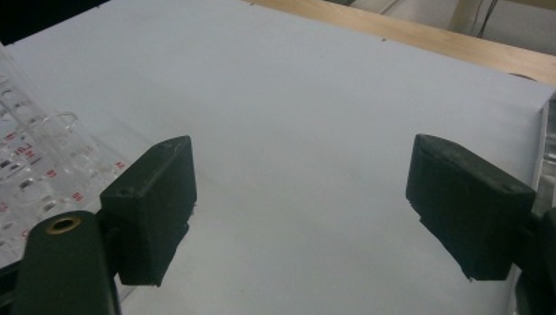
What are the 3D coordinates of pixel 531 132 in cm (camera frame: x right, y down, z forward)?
(21.6, -2.1, 25.1)

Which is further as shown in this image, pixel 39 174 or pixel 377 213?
pixel 377 213

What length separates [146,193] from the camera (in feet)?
0.222

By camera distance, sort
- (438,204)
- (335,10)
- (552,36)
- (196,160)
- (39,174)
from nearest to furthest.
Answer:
(438,204) → (39,174) → (196,160) → (335,10) → (552,36)

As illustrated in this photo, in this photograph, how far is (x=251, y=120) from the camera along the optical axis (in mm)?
275

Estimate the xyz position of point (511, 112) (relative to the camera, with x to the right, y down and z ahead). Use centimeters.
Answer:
(21.2, -4.1, 26.7)

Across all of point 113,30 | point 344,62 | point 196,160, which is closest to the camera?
point 196,160

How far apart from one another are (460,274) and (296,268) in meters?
0.099

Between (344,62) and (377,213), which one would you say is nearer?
(377,213)

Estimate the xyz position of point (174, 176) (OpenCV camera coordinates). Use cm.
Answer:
(-2.7, 0.5, 8.0)

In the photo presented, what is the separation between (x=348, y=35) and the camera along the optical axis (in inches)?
14.38

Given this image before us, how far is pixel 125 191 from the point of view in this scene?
67 millimetres

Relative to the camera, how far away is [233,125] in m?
0.272

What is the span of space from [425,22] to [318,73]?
5.914ft

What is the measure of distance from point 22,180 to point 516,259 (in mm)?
204

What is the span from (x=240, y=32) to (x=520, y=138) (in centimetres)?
32.0

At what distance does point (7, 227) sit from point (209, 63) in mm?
248

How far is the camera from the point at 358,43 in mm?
352

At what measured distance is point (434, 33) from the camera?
1.308ft

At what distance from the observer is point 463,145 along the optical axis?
0.246 meters

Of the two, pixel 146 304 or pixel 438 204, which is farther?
pixel 146 304

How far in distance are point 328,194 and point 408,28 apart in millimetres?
315

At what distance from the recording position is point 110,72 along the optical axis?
336mm
